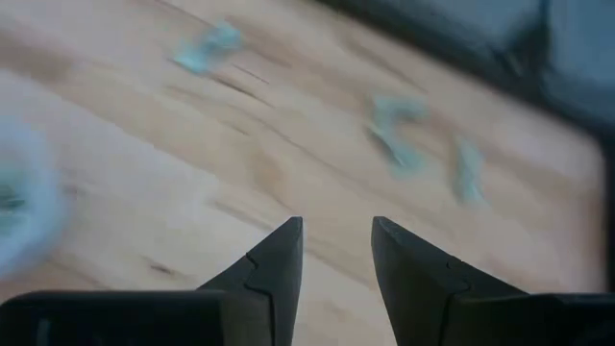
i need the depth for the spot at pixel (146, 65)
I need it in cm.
26.2
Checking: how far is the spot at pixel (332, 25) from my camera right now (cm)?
32.2
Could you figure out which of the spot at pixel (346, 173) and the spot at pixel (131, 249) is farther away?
spot at pixel (346, 173)
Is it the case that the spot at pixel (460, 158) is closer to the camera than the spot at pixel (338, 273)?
no
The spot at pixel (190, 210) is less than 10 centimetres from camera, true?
no
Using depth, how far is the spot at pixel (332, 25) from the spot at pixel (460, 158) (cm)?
18.5
